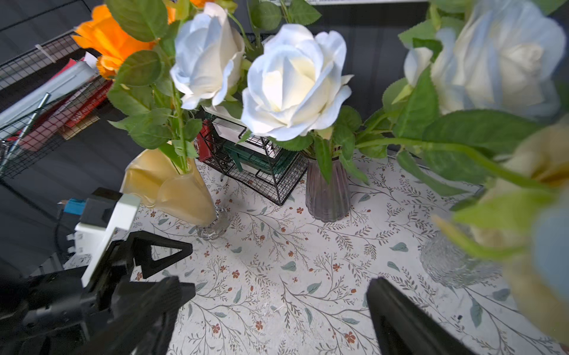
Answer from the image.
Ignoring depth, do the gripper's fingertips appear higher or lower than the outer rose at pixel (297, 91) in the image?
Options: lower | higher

lower

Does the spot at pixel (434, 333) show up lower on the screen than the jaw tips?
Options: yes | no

yes

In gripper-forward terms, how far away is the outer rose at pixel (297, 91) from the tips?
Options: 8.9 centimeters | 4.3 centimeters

8.9 centimeters

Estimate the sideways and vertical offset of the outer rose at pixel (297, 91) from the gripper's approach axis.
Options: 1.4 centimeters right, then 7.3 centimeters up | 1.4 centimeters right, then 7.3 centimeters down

1.4 centimeters right, then 7.3 centimeters up

